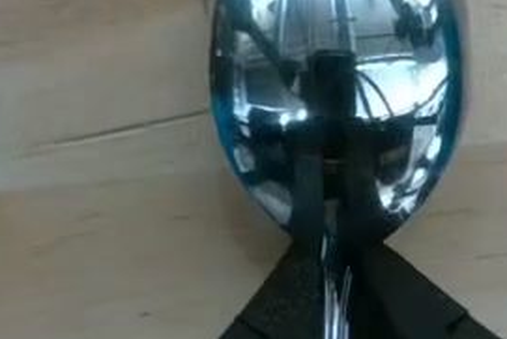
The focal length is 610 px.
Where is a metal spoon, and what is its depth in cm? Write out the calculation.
Position in the image: (341, 25)
Endpoints: (234, 168), (442, 168)
Apparent span = 442 - 234 = 208 px
True span: about 3.3 cm
Distance = focal length * true span / apparent span = 610 * 3.3 / 208 = 9.7 cm
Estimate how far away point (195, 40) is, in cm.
9.7
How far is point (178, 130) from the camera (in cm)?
10.2
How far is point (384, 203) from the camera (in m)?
0.096
